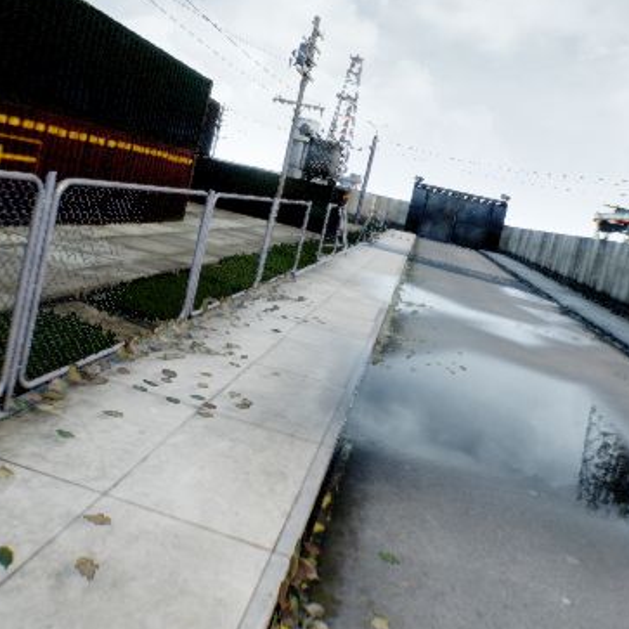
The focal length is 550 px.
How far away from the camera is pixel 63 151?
1475 centimetres

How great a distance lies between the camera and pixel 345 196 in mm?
39524

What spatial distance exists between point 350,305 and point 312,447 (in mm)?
7952

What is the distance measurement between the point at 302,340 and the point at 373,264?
47.7 feet

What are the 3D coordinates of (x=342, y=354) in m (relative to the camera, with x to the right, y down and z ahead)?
(0.48, 0.61, 9.49)

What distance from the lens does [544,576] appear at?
16.8 ft

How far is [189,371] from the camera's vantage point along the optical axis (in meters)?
7.25

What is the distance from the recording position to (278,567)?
415cm

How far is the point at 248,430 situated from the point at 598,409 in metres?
7.39

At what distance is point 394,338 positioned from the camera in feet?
40.3

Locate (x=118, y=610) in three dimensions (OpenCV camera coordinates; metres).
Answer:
(-1.11, 1.65, 3.51)

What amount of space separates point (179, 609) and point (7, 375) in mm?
2725

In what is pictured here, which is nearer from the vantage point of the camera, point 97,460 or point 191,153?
point 97,460

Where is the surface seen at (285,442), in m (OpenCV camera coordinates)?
(-0.29, 1.26, 5.96)

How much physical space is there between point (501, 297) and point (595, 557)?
1976cm

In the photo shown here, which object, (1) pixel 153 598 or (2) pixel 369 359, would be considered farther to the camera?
(2) pixel 369 359

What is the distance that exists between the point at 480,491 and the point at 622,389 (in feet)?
26.1

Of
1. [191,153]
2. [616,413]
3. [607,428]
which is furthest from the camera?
[191,153]

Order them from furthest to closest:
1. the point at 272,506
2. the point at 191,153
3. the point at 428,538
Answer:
1. the point at 191,153
2. the point at 428,538
3. the point at 272,506

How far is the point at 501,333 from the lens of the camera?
15.7 meters

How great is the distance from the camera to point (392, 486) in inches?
237

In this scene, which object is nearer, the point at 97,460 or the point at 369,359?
the point at 97,460

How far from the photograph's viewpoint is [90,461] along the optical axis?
4.87 metres
